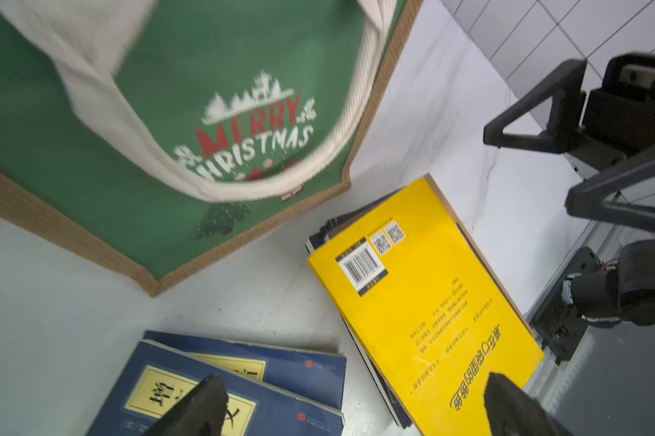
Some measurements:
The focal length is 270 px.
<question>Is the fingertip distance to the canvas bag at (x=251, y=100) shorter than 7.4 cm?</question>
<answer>No</answer>
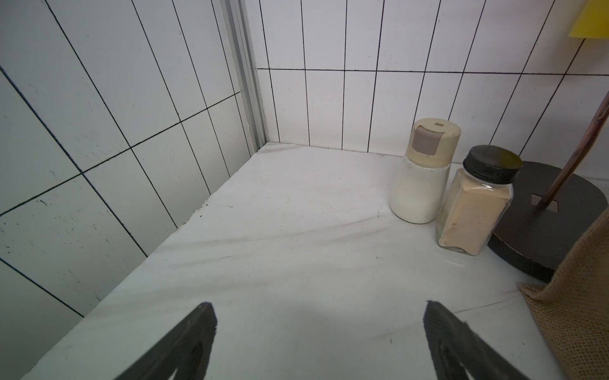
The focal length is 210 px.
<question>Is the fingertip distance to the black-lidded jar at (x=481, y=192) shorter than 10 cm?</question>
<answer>No</answer>
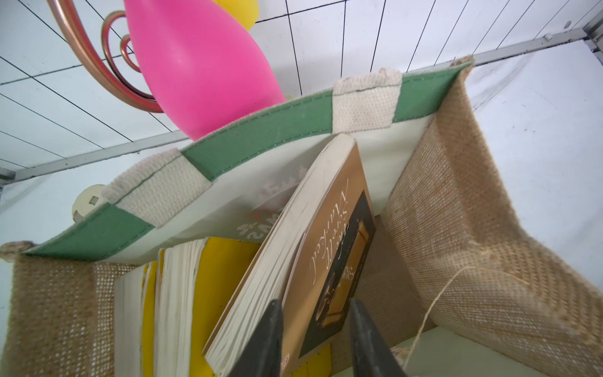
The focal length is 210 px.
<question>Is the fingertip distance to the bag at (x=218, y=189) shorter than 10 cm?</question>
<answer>Yes</answer>
